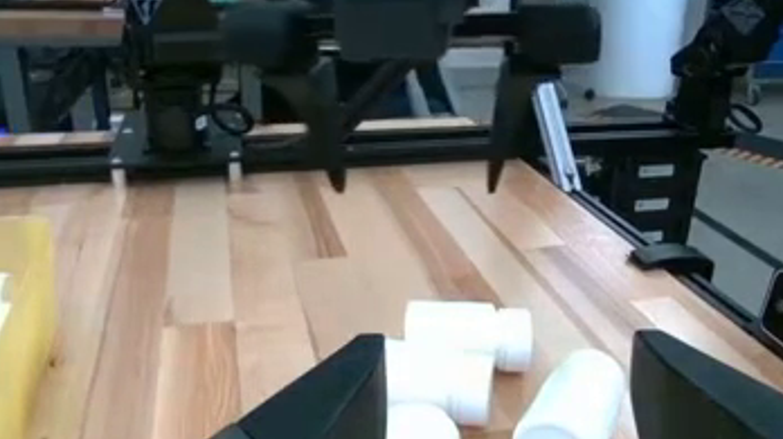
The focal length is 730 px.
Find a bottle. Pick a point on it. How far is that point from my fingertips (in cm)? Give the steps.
Where the fingertips would meet: pixel (518, 366), depth ~ 11.0 cm
Bottle: pixel (453, 325), depth ~ 40.5 cm
Forward = object depth - fingertip depth = 40.5 - 11.0 = 29.5 cm
Right of the fingertips ~ -0.9 cm
Down from the fingertips ~ 2.9 cm
Distance = sqrt(forward**2 + right**2 + down**2) = sqrt(29.5**2 + (-0.9)**2 + 2.9**2) = 29.7 cm
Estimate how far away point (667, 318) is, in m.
0.494
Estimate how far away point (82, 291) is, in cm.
49.3
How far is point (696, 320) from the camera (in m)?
0.492
